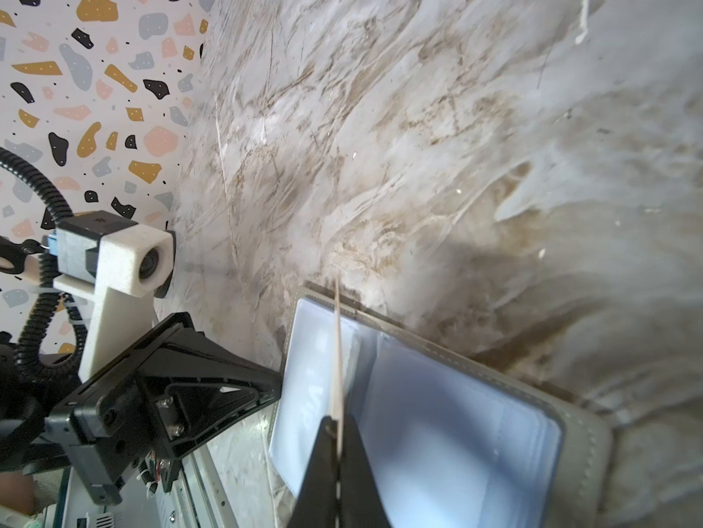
- Say the depth of point 561,185. Round it. Say it as you would aloud.
- Ten centimetres
- Which is farther from the spot the photo was taken from, point 280,371 or point 255,52?
- Point 255,52
- Report the depth value at point 519,73. Round it. Say it as you would aloud.
- Twelve centimetres
- How far does point 664,181 lie from the point of view of this shot? Round it. Say it as you would aloud.
- Eight centimetres
- how far away is point 476,168 from the camera in this shot
Round it. Say it as you would aloud.
- Twelve centimetres
- Find the depth of point 553,23. Round it. Say it as you would aloud.
- Eleven centimetres
